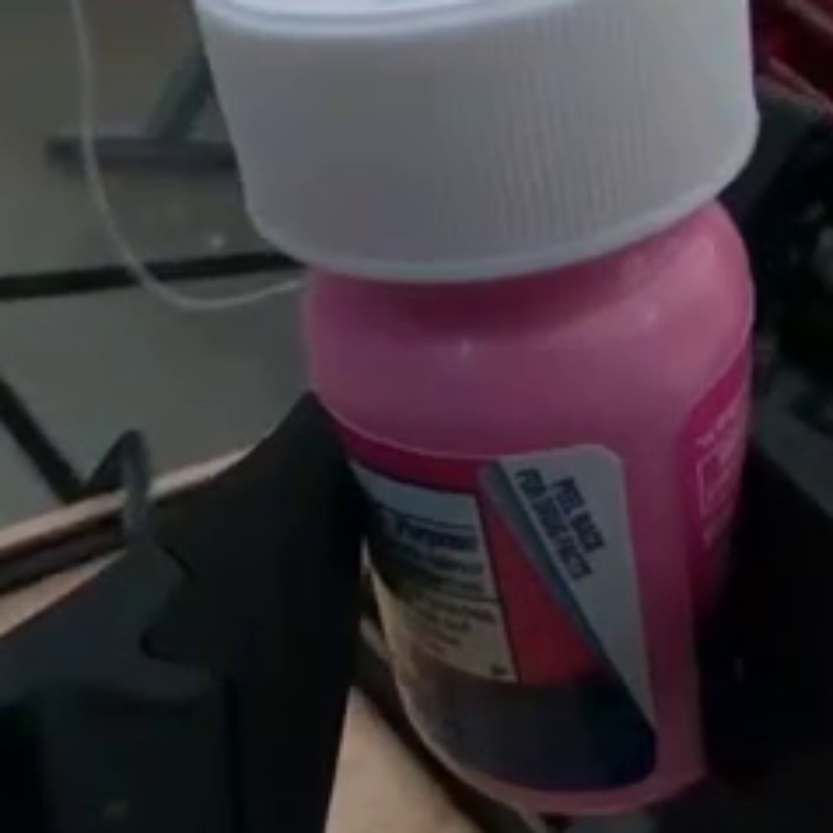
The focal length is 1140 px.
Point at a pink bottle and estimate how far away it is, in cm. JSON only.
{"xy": [477, 22], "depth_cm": 6.6}
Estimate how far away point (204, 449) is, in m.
2.227
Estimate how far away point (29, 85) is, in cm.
298.3
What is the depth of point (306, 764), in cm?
8.0
